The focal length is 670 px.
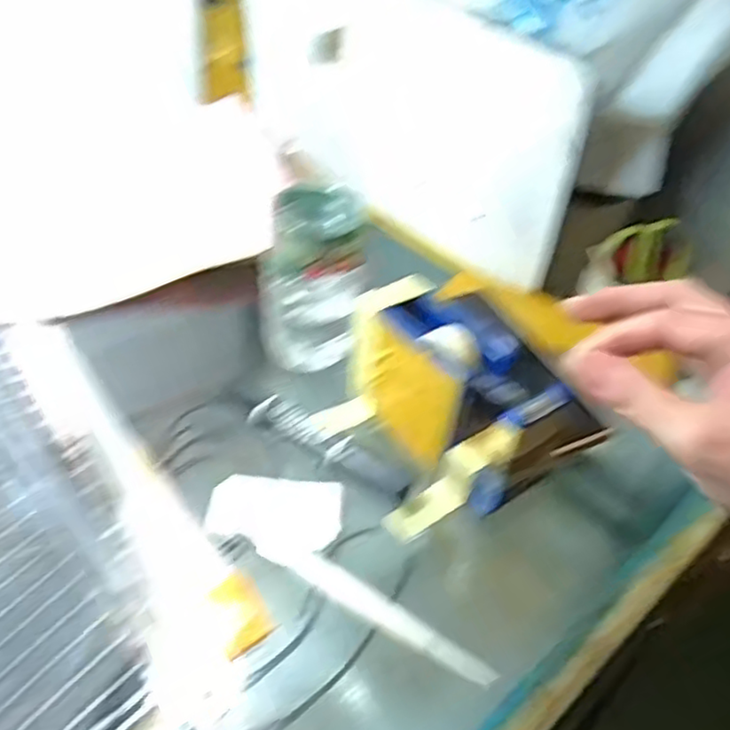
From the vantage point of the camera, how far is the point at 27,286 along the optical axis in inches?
20.33

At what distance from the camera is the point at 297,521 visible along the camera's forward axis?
14.78 inches

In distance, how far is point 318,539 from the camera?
0.364 metres

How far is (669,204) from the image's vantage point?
57.2cm

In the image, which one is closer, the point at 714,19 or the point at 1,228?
the point at 714,19

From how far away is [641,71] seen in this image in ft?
1.607

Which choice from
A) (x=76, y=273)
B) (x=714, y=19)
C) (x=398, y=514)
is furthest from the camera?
(x=76, y=273)

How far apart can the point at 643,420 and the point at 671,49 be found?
13.13 inches

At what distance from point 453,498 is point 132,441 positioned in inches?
7.83

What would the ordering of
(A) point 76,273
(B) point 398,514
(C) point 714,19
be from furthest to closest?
(A) point 76,273 → (C) point 714,19 → (B) point 398,514

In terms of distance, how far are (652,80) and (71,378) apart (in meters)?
0.462

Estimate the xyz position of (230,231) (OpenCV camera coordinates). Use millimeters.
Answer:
(-117, -116, 580)

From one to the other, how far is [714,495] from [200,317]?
1.236ft

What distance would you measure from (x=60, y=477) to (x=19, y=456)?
0.108 feet

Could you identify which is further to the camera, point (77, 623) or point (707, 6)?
point (707, 6)

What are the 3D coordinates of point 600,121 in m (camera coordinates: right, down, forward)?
(0.183, -0.189, 0.520)

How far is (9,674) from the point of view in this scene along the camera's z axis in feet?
0.931

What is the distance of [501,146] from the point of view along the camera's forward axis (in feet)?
1.772

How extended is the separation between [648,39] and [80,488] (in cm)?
48.7

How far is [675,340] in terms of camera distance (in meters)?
0.274

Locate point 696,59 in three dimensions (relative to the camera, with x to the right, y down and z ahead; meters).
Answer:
(0.228, -0.210, 0.461)

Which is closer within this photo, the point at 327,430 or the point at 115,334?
the point at 327,430

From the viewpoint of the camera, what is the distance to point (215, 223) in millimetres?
587
